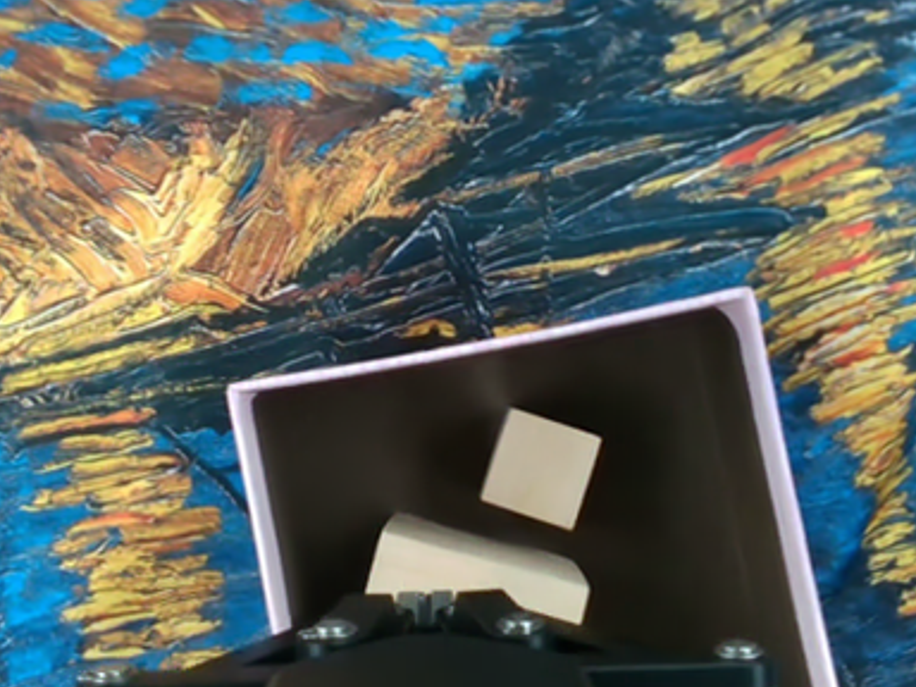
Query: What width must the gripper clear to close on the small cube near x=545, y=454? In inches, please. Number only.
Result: 1.2
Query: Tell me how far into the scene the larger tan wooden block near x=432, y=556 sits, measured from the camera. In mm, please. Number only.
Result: 305
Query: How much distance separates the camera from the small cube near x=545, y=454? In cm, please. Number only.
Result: 33.4
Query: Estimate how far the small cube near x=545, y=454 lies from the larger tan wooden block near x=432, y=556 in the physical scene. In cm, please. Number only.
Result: 5.2
